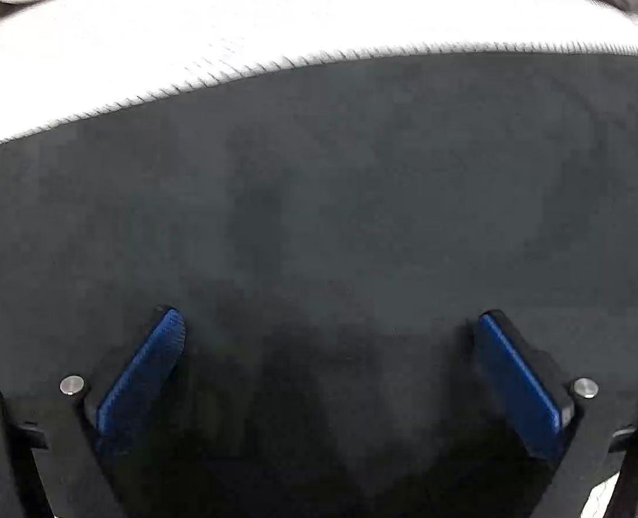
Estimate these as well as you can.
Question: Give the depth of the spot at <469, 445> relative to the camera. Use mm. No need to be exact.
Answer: About 115 millimetres.

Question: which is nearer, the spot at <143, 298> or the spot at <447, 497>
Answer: The nearer one is the spot at <447, 497>.

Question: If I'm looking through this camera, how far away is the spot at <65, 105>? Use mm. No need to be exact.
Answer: 215 millimetres, roughly.

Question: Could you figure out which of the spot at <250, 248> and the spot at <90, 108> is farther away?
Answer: The spot at <90, 108> is more distant.

